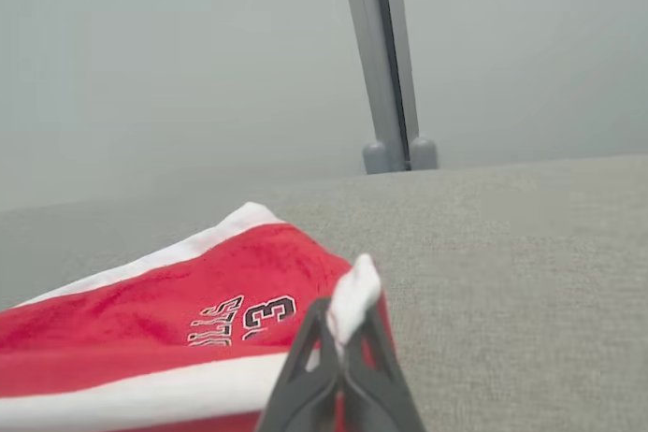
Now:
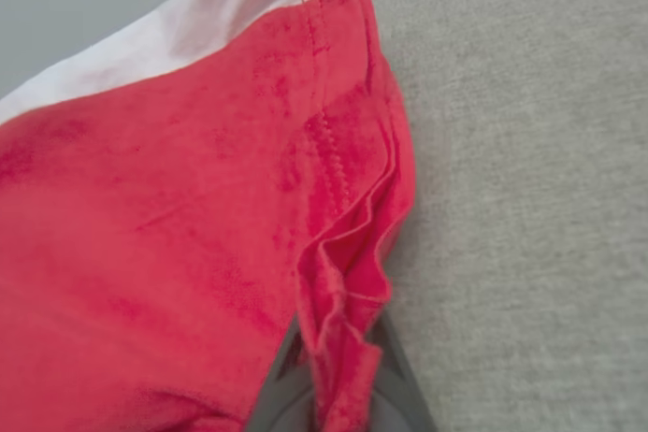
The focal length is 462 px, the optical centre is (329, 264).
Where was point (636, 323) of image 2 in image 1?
out of view
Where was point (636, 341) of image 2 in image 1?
out of view
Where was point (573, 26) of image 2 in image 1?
[548, 363]
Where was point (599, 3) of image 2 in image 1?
[569, 346]
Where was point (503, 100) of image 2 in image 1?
[493, 415]
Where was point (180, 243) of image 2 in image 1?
out of view
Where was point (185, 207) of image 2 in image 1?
out of view
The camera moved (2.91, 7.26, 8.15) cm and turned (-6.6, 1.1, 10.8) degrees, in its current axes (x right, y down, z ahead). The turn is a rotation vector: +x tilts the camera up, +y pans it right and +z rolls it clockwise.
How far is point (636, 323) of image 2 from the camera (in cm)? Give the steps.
Same point in image 1: out of view, so can't triangulate
Estimated depth: about 7.9 cm
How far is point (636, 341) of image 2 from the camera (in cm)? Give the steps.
Same point in image 1: out of view, so can't triangulate
Estimated depth: about 7.8 cm
